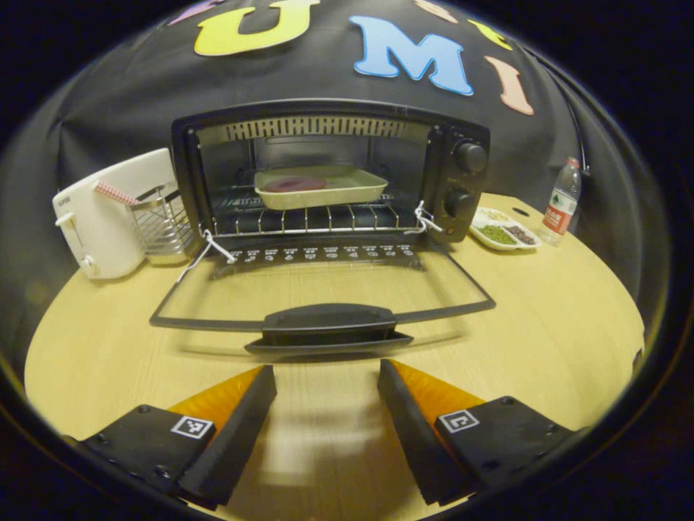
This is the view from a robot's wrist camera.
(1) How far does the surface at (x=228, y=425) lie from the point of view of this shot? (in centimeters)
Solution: 6.4 cm
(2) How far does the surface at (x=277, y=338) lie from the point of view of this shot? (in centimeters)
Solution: 14.5 cm
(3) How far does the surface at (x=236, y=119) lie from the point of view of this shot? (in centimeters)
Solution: 16.6 cm
